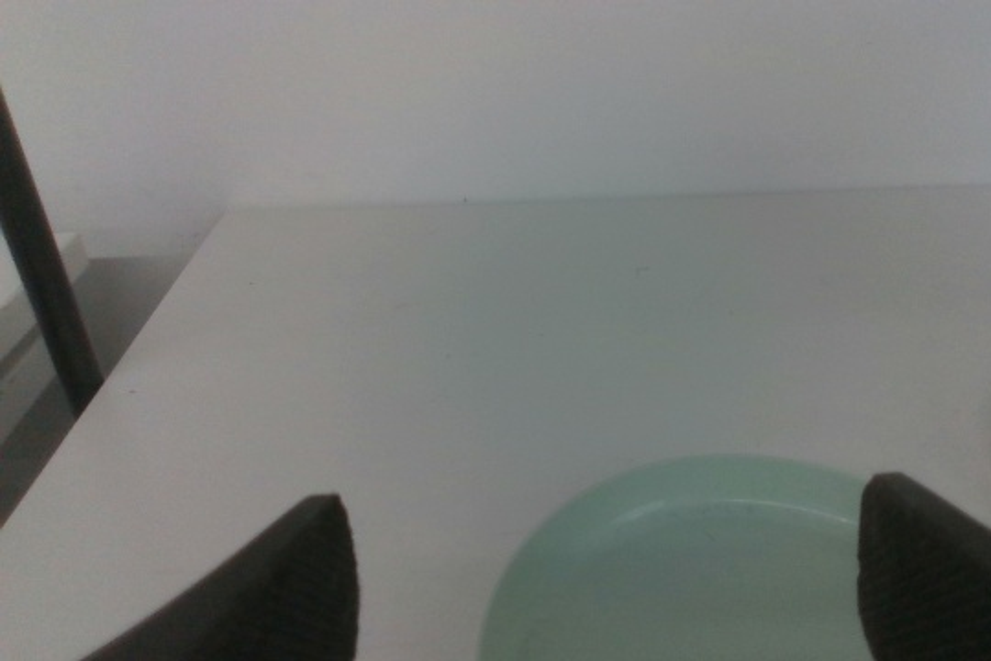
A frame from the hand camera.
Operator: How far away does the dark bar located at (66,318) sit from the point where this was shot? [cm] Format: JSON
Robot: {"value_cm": 42.6}
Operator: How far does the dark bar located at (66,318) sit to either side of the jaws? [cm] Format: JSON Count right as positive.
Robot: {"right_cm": -26.8}
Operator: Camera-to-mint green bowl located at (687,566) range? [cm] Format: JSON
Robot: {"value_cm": 31.0}
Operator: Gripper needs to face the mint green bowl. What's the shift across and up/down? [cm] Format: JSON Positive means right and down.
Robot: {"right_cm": 3.4, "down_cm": 12.1}
